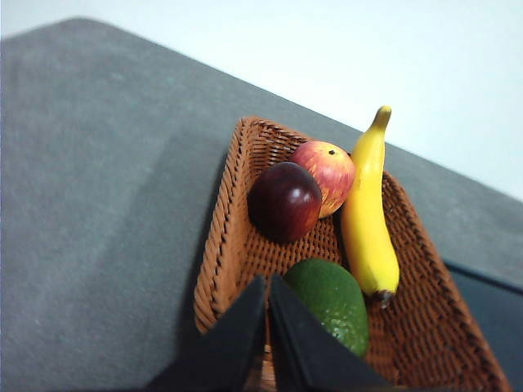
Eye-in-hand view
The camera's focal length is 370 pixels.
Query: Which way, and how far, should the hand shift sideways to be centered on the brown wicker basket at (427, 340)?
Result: About 11.4 cm right.
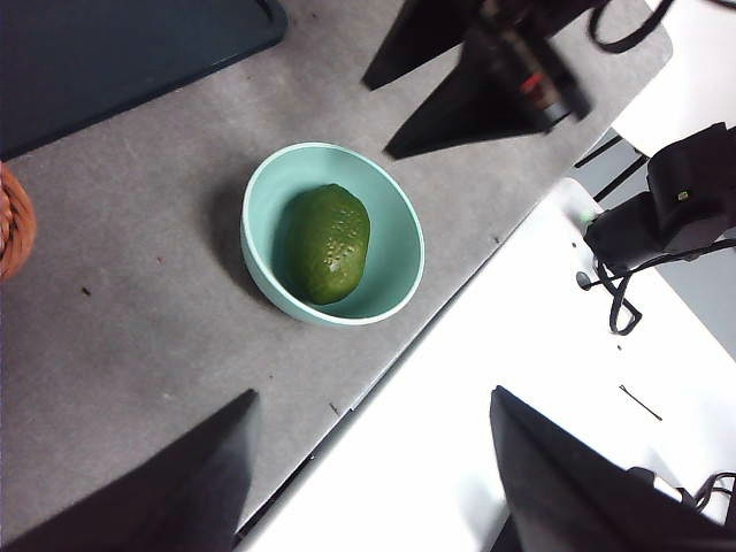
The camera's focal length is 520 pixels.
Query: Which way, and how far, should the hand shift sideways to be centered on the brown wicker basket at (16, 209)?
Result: About 15.8 cm left.
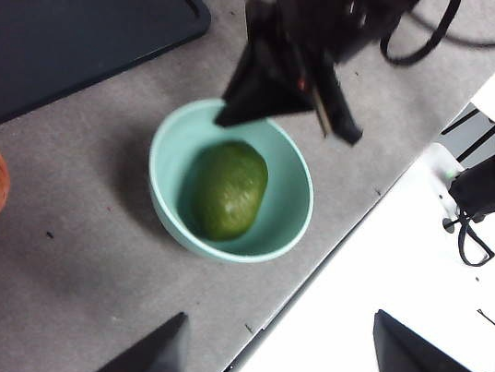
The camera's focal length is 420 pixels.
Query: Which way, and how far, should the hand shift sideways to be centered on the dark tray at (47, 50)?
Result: About 18.5 cm left.
